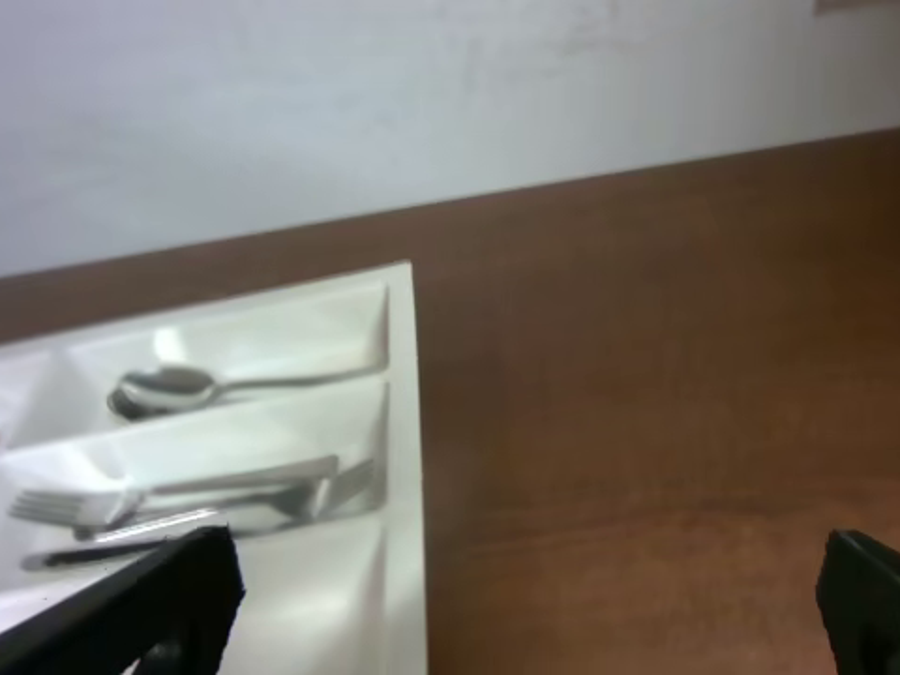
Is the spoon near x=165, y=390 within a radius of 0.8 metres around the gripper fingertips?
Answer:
yes
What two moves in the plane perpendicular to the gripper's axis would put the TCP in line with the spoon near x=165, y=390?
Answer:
257 millimetres to the left, 145 millimetres down
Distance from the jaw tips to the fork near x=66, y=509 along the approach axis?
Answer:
225 millimetres
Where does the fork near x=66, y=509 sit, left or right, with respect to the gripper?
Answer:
left
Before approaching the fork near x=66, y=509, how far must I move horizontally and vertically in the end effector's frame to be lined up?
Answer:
287 millimetres to the left, 185 millimetres down
